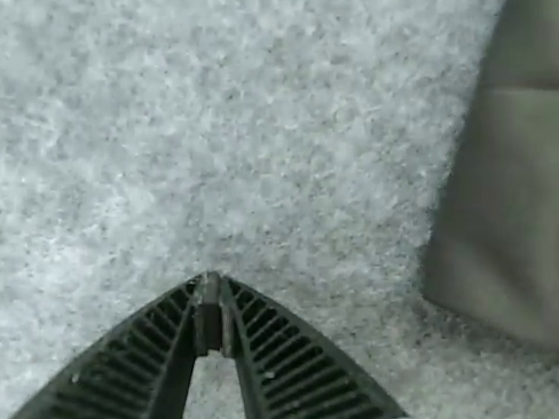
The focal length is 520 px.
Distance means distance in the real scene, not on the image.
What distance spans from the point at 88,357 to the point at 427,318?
0.255ft

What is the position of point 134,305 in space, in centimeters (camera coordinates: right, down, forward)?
(-3.3, 2.2, 11.8)

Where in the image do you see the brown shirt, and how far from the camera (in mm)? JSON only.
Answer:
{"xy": [542, 192], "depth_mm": 111}

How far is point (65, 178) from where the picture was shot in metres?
0.110

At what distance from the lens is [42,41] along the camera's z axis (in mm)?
104

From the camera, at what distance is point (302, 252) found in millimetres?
120

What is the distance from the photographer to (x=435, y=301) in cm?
12.3

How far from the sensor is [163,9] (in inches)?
4.12

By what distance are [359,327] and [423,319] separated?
1.5cm

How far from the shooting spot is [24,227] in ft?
0.367

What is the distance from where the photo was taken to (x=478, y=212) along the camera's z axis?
0.116m

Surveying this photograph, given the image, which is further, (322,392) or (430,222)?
(430,222)

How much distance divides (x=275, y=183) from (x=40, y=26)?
0.059 metres

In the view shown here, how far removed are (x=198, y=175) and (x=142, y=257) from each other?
0.074ft

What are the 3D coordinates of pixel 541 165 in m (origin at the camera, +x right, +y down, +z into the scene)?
(0.053, -0.009, 0.110)

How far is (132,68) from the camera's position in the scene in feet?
0.350

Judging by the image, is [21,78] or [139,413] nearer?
[139,413]

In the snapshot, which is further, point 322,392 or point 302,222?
point 302,222
